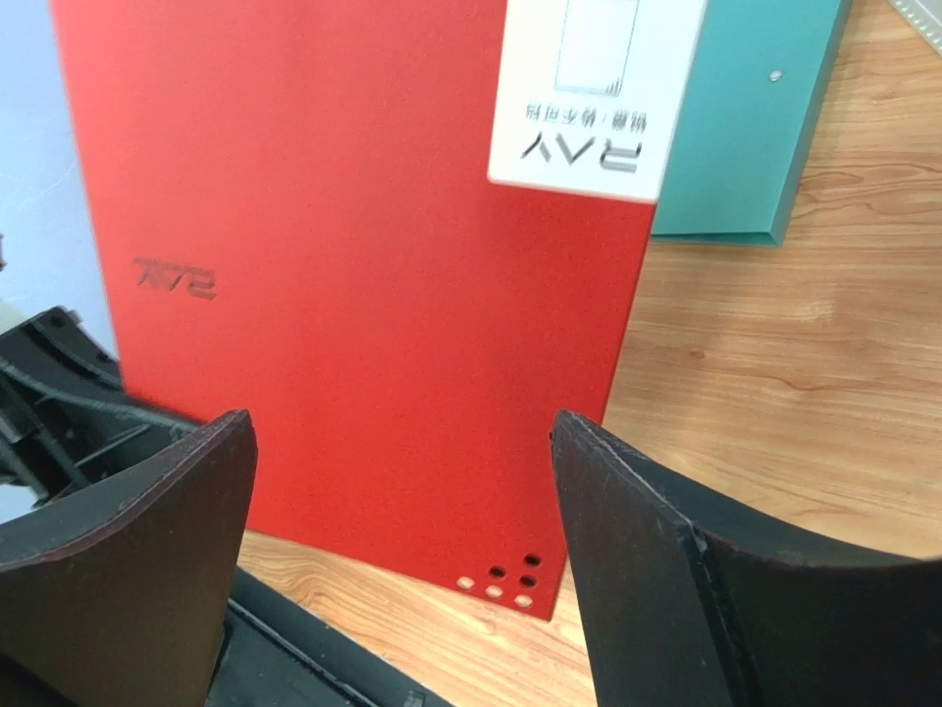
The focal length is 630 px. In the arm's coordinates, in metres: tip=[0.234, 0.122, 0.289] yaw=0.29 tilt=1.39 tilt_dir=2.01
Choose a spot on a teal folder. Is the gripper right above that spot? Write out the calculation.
Teal folder: pixel (766, 52)
Going straight down, the gripper lands at: (723, 557)
Error right in the image: about 0.098 m
Error up in the image: about 0.304 m
Image right, in the arm's axes = (cos(yaw), sin(yaw)) = (cos(0.29), sin(0.29)) = (0.958, 0.286)
Image up, in the arm's axes = (-sin(yaw), cos(yaw)) = (-0.286, 0.958)
Move = error right * image right + error up * image up = 0.098 * (0.958, 0.286) + 0.304 * (-0.286, 0.958) = (0.007, 0.319) m
Goal = tip + move = (0.234, 0.122) + (0.007, 0.319) = (0.241, 0.441) m
Length of the move = sqrt(0.007^2 + 0.319^2) = 0.319 m
Lined up (within 0.02 m)? 0.319 >= 0.02, so no
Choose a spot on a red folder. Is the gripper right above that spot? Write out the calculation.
Red folder: pixel (369, 296)
Going straight down, the gripper lands at: (723, 557)
Error right in the image: about -0.060 m
Error up in the image: about 0.084 m
Image right, in the arm's axes = (cos(yaw), sin(yaw)) = (cos(0.29), sin(0.29)) = (0.958, 0.286)
Image up, in the arm's axes = (-sin(yaw), cos(yaw)) = (-0.286, 0.958)
Move = error right * image right + error up * image up = -0.060 * (0.958, 0.286) + 0.084 * (-0.286, 0.958) = (-0.082, 0.063) m
Goal = tip + move = (0.234, 0.122) + (-0.082, 0.063) = (0.152, 0.185) m
Length of the move = sqrt((-0.082)^2 + 0.063^2) = 0.103 m
Lined up (within 0.02 m)? 0.103 >= 0.02, so no
